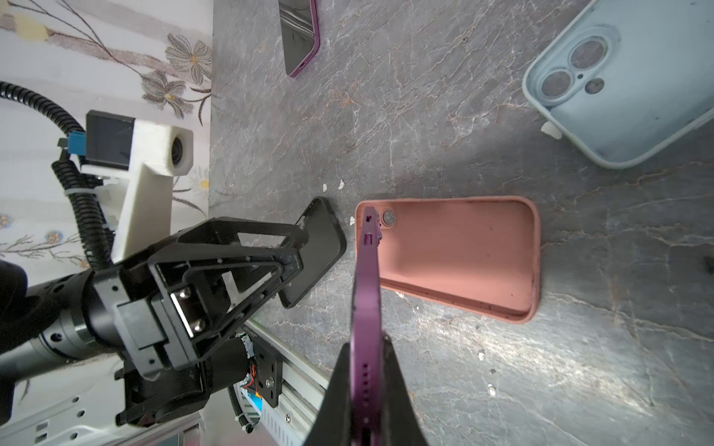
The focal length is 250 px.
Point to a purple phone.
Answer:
(367,278)

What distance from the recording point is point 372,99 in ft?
0.82

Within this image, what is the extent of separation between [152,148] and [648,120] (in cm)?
27.3

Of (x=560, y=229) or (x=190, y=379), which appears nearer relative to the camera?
(x=560, y=229)

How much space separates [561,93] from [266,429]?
51.4cm

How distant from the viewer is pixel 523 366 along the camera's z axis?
16.0cm

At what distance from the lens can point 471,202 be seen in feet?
0.60

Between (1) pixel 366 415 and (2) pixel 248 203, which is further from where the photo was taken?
(2) pixel 248 203

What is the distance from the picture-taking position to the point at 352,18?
0.892 ft

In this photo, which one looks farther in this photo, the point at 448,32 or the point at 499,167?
the point at 448,32

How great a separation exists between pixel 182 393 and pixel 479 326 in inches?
13.95

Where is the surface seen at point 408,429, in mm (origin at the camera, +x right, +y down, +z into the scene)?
(10, 48, 60)

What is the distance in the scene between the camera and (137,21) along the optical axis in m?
0.55

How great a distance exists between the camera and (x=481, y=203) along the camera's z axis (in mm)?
177

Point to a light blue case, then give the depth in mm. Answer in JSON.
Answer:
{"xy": [626, 97], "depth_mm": 128}

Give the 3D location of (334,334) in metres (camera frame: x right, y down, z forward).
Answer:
(-0.035, 0.127, 0.284)

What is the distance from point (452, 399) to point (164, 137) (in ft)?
0.86

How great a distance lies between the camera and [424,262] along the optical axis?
8.13 inches

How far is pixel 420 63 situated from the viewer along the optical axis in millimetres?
214
